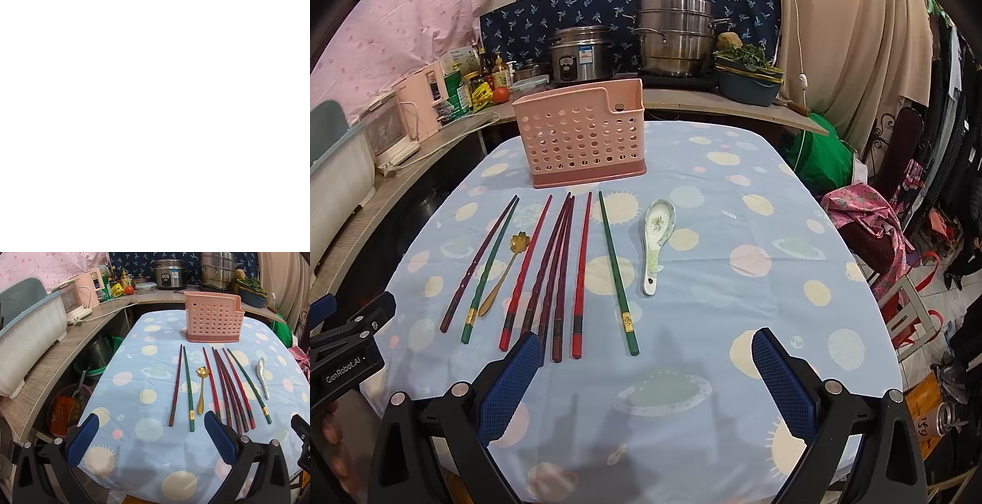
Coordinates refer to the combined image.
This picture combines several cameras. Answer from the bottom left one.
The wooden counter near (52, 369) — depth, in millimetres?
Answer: 256
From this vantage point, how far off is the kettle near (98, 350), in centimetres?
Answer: 58.8
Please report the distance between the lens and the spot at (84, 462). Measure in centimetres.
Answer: 16.8
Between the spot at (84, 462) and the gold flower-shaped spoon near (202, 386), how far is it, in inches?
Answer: 11.0
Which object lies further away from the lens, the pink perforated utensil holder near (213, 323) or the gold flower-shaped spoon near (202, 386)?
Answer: pink perforated utensil holder
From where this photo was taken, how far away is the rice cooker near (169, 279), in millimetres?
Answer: 725
